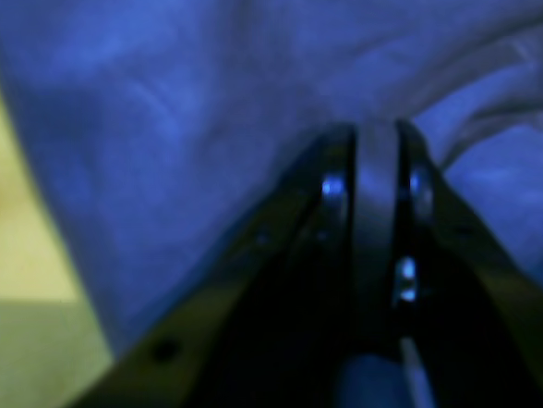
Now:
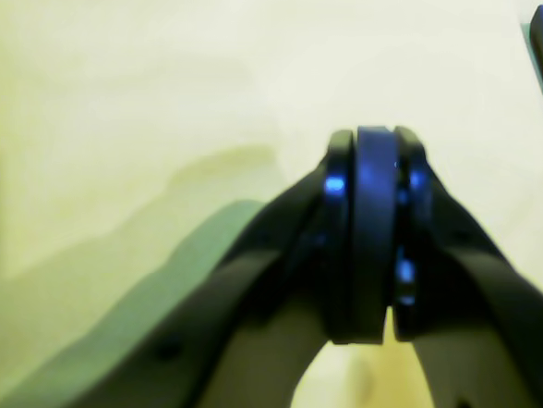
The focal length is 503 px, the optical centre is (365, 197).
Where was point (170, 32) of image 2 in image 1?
out of view
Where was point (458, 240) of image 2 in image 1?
on the gripper
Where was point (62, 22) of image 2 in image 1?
out of view
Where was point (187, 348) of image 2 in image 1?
on the gripper
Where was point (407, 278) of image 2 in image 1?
on the gripper
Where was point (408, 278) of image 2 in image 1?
on the gripper
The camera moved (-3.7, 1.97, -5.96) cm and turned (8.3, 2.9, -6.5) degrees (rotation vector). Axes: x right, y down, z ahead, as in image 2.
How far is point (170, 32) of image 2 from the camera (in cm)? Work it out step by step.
Match in image 1: out of view, so can't triangulate
Depth by eye ≈ 15.6 cm
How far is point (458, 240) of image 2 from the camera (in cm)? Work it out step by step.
Match in image 1: it moves with the camera, so can't triangulate
Depth by eye ≈ 8.8 cm
